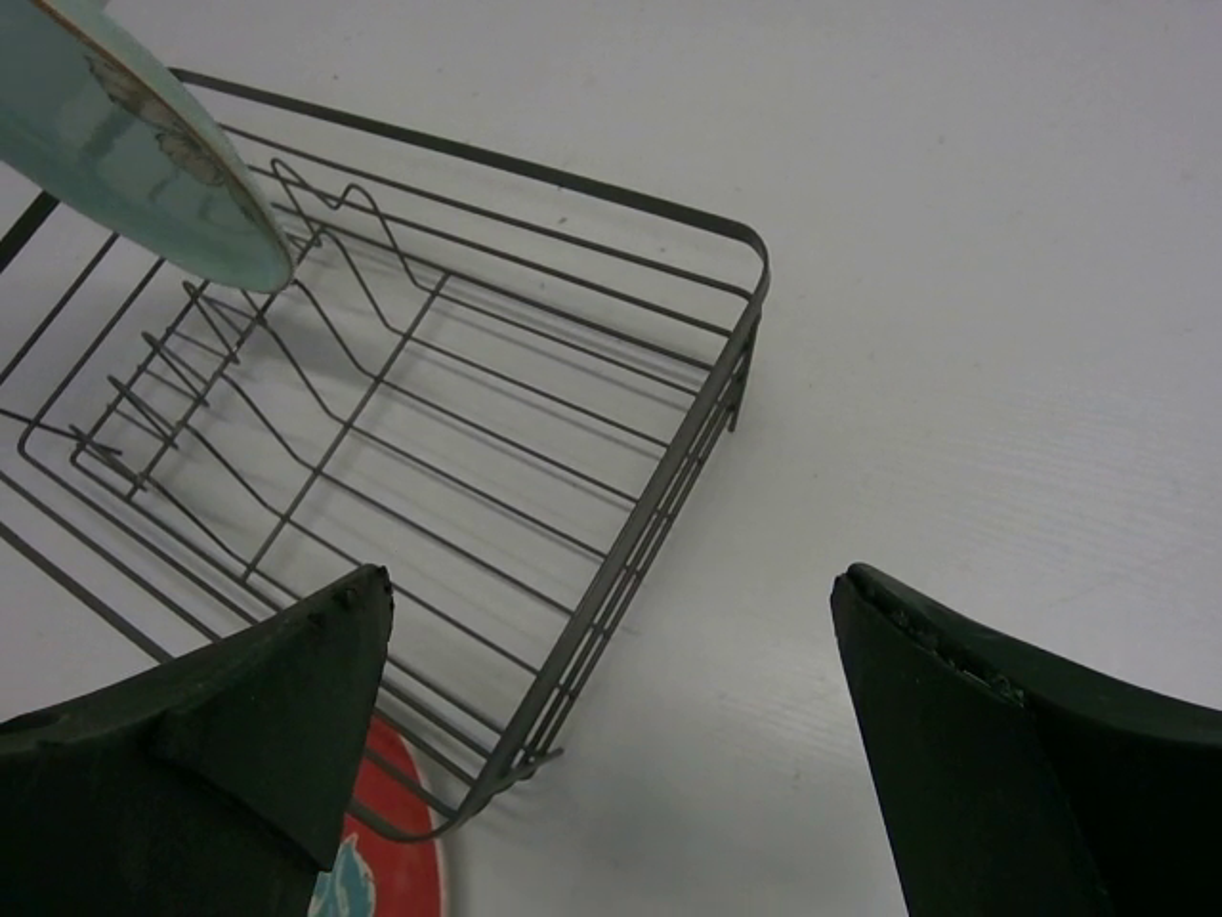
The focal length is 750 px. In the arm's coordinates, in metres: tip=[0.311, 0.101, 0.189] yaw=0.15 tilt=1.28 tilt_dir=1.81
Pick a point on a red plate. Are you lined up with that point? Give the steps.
Red plate: at (379, 877)
Going straight down, the gripper lands at: (738, 699)
Offset right in the image ≈ -0.158 m
Offset up in the image ≈ -0.070 m
Image right, in the arm's axes = (cos(yaw), sin(yaw)) = (cos(0.15), sin(0.15)) = (0.989, 0.149)
Image up, in the arm's axes = (-sin(yaw), cos(yaw)) = (-0.149, 0.989)
Move = offset right · image right + offset up · image up = -0.158 · (0.989, 0.149) + (-0.070) · (-0.149, 0.989) = (-0.146, -0.093) m
Target = tip + move = (0.311, 0.101) + (-0.146, -0.093) = (0.165, 0.008) m
Length of the move = √((-0.146)² + (-0.093)²) = 0.173 m
Lined up (within 0.02 m)? 0.173 ≥ 0.02, so no
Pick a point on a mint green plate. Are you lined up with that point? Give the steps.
Mint green plate: at (100, 125)
Going straight down, the gripper lands at: (738, 699)
Offset right in the image ≈ -0.185 m
Offset up in the image ≈ 0.178 m
Image right, in the arm's axes = (cos(yaw), sin(yaw)) = (cos(0.15), sin(0.15)) = (0.989, 0.149)
Image up, in the arm's axes = (-sin(yaw), cos(yaw)) = (-0.149, 0.989)
Move = offset right · image right + offset up · image up = -0.185 · (0.989, 0.149) + 0.178 · (-0.149, 0.989) = (-0.209, 0.148) m
Target = tip + move = (0.311, 0.101) + (-0.209, 0.148) = (0.102, 0.249) m
Length of the move = √((-0.209)² + 0.148²) = 0.256 m
Lined up (within 0.02 m)? 0.256 ≥ 0.02, so no
